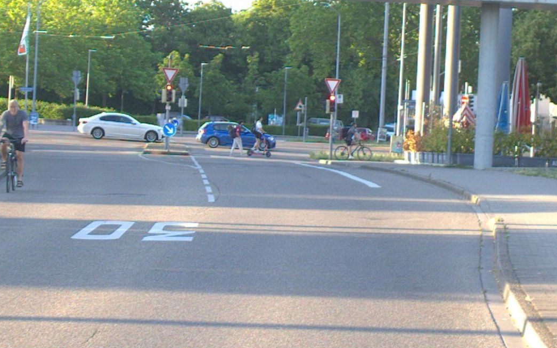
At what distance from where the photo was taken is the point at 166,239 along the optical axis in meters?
23.3

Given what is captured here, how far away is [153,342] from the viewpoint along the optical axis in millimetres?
12666

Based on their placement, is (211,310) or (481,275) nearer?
(211,310)

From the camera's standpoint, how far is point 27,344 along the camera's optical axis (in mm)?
12389

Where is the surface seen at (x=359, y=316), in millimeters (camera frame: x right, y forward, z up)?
(655, 14759, -1142)

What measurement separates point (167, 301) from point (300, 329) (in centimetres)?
217

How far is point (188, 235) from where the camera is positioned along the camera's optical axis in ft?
78.8

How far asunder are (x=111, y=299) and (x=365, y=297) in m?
2.29

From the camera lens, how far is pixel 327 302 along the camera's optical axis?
15.9m

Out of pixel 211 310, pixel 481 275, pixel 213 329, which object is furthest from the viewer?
pixel 481 275

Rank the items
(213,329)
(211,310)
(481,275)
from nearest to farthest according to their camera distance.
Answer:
(213,329)
(211,310)
(481,275)

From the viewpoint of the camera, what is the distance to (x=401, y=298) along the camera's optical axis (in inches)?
641

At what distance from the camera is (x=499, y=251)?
2250 centimetres

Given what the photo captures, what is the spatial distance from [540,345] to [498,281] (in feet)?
19.0

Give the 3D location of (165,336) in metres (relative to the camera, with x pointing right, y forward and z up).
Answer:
(-0.82, 13.15, -1.16)

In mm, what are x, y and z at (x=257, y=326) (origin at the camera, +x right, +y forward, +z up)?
(-160, 13831, -1150)

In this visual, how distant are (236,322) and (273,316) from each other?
56 centimetres

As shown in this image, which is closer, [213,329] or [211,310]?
[213,329]

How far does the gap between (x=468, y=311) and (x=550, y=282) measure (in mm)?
2012

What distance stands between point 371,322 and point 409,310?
1.14 m

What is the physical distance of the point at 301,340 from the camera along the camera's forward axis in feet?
42.8

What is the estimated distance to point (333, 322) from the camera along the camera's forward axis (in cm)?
1429

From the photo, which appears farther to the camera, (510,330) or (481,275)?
(481,275)
